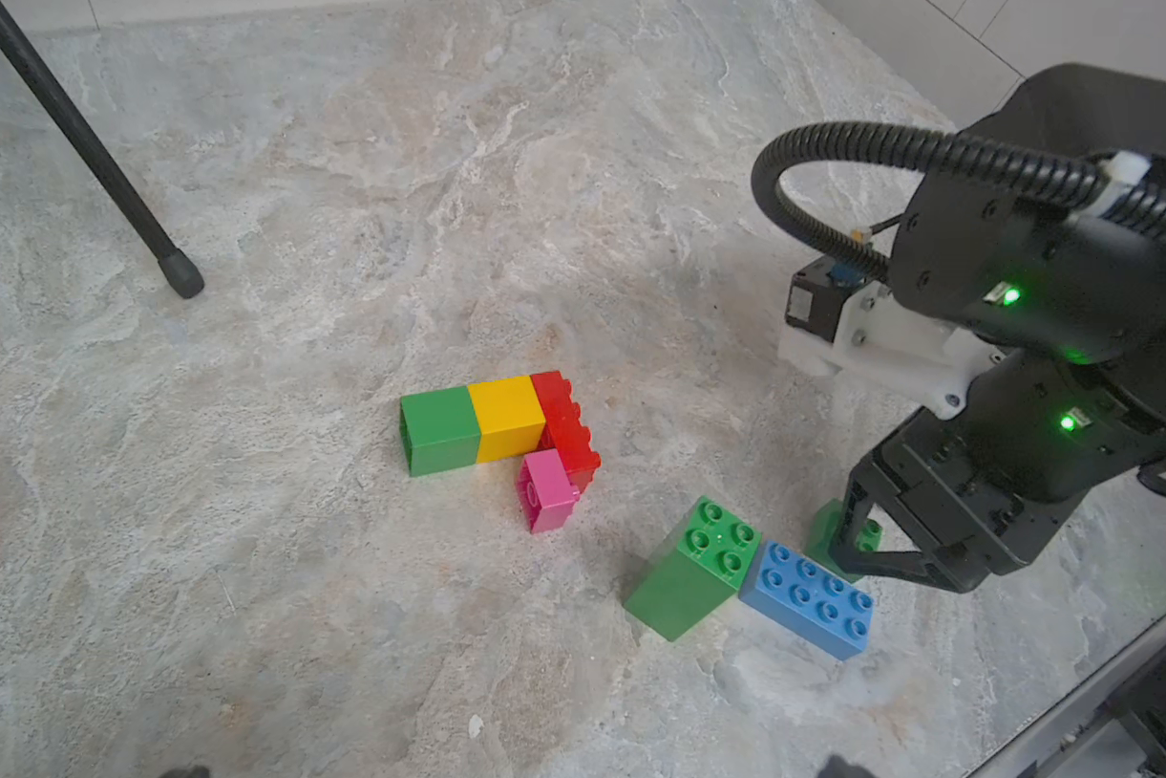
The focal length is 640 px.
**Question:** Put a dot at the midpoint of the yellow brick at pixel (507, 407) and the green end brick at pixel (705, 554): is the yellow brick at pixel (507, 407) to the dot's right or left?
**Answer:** left

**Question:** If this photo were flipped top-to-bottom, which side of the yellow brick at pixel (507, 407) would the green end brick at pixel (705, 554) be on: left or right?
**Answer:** right

